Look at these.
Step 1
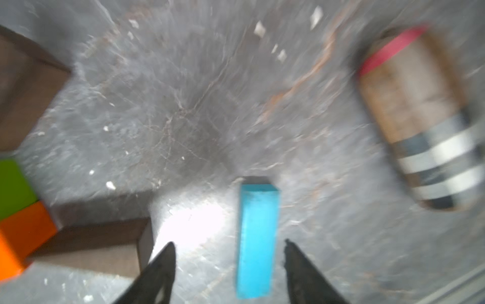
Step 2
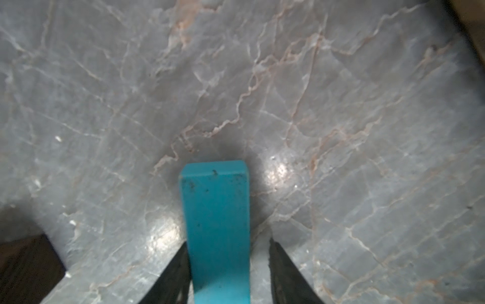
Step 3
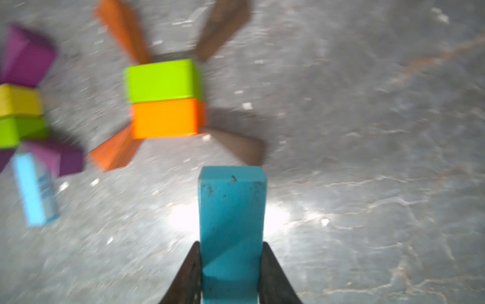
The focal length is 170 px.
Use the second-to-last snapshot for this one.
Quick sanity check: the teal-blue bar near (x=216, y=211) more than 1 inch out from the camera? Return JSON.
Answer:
{"value": true}
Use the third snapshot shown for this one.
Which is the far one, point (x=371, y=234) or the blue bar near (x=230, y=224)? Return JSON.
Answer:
{"value": "point (x=371, y=234)"}
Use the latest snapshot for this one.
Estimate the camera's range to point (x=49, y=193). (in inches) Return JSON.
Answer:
{"value_in": 8.5}
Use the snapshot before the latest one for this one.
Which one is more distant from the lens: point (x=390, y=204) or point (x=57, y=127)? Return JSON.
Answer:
{"value": "point (x=390, y=204)"}
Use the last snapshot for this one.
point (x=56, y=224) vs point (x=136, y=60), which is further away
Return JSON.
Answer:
{"value": "point (x=56, y=224)"}
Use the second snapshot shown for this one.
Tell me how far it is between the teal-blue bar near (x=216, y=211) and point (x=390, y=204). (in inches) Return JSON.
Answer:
{"value_in": 3.9}
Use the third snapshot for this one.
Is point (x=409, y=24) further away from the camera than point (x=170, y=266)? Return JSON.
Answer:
{"value": false}
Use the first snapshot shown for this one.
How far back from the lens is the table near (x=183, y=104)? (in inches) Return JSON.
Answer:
{"value_in": 5.0}
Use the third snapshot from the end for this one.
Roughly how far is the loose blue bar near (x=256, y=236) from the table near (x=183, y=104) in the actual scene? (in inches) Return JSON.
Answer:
{"value_in": 4.4}
